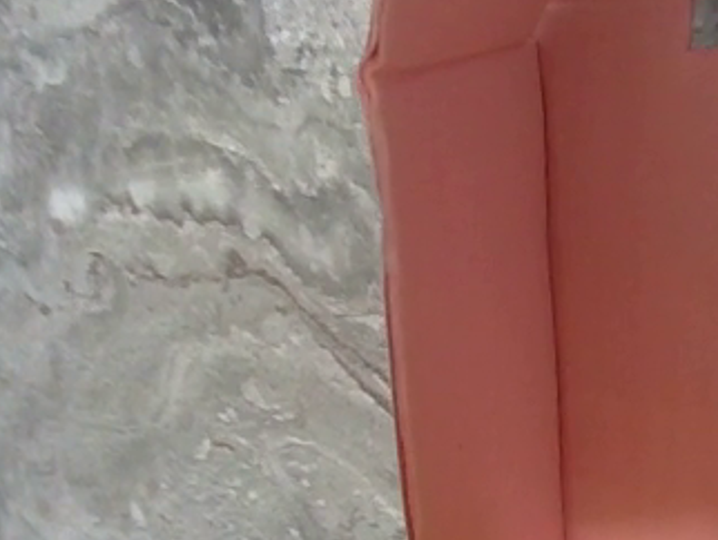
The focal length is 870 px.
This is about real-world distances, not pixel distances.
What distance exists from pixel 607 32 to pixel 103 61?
0.170 metres

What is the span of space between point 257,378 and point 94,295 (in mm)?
95

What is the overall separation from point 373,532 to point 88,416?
170 mm

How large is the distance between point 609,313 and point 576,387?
0.011 m

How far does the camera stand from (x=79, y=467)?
14.19 inches

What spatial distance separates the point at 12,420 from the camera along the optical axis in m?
0.421

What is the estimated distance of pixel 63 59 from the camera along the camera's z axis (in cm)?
25.4

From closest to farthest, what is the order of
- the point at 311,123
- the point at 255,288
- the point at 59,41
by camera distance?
the point at 311,123 → the point at 255,288 → the point at 59,41

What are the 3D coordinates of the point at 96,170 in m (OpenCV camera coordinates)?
(-0.073, -0.028, 0.259)

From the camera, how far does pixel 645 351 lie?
0.103 meters

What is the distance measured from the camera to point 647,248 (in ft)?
0.325

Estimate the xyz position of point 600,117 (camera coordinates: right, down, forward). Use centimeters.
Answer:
(2.8, -1.8, 9.9)

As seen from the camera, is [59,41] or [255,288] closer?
[255,288]

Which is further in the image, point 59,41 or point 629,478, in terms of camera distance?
point 59,41

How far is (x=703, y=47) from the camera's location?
3.49 inches

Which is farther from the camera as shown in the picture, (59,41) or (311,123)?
(59,41)

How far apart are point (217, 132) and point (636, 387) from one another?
123mm

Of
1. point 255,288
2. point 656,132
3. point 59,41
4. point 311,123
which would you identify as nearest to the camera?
point 656,132

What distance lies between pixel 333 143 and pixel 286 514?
0.106 m

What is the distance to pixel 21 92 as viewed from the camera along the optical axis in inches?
11.33

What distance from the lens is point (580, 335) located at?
108mm

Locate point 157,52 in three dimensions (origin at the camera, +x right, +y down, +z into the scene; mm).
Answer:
(-46, -50, 211)

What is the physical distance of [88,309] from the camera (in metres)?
0.298
